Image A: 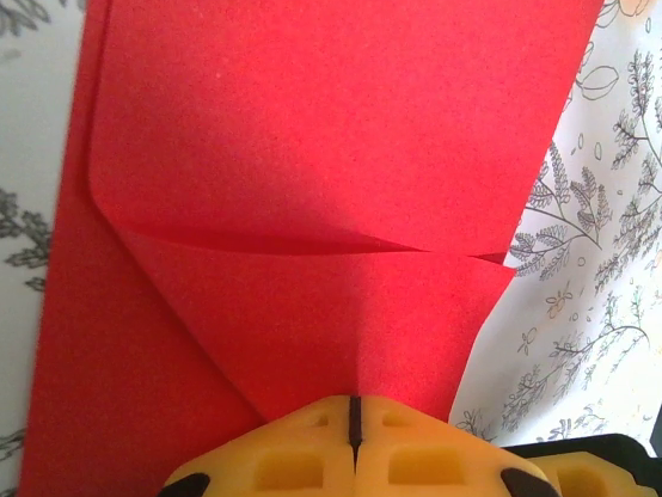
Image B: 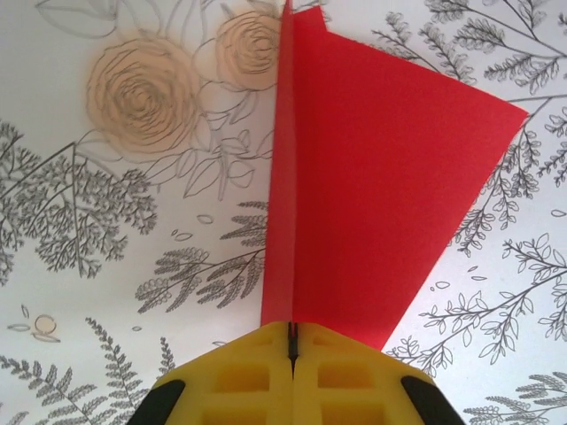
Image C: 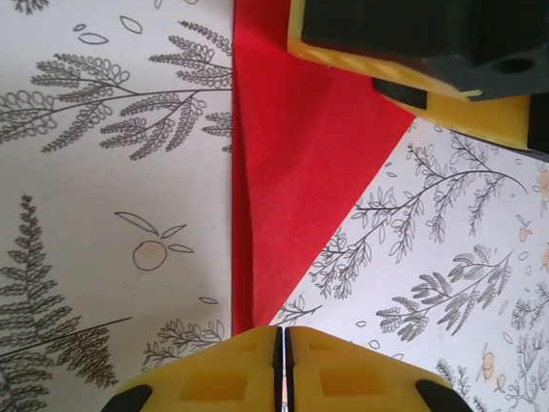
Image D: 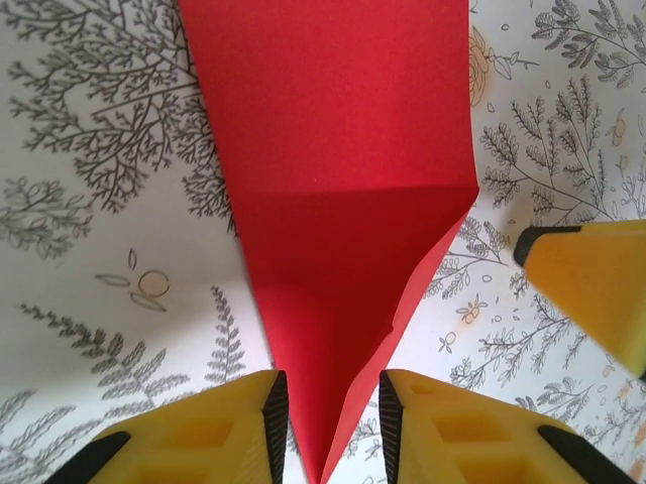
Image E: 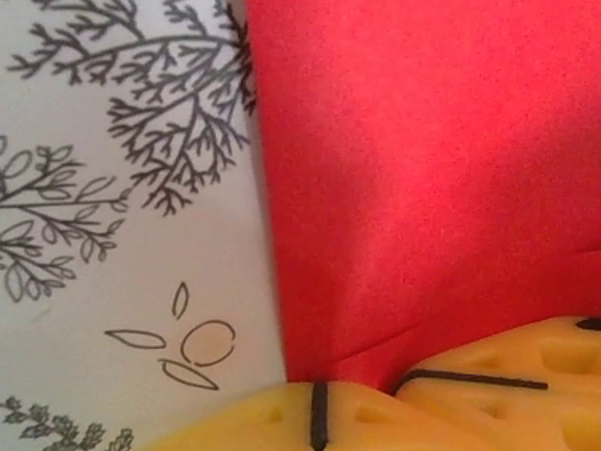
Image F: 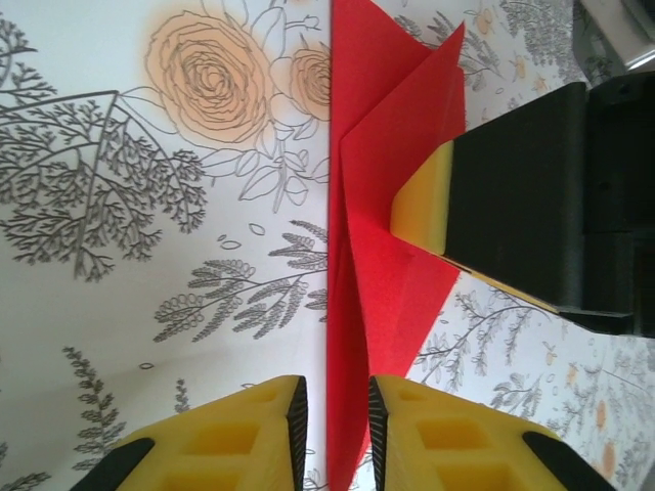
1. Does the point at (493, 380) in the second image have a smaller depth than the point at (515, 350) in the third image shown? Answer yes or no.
Yes.
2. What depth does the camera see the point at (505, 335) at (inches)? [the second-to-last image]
About 4.3 inches.
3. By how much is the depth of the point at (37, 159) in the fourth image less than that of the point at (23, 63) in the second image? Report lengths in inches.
1.2 inches.
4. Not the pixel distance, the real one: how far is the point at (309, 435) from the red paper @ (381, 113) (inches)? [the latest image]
About 4.9 inches.
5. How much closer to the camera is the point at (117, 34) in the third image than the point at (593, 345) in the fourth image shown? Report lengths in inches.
5.6 inches.
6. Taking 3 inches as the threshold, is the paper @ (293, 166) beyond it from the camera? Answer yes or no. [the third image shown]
Yes.
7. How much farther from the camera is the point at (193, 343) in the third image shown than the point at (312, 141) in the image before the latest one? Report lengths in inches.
1.3 inches.
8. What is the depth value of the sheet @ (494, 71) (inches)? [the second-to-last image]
About 3.2 inches.
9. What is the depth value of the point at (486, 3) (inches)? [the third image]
About 2.4 inches.
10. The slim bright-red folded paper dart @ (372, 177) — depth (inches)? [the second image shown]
About 4.8 inches.
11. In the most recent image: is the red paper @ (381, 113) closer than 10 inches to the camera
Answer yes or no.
Yes.
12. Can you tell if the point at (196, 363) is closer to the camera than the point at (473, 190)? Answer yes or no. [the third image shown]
Yes.
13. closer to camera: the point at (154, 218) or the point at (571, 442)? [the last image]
The point at (154, 218).
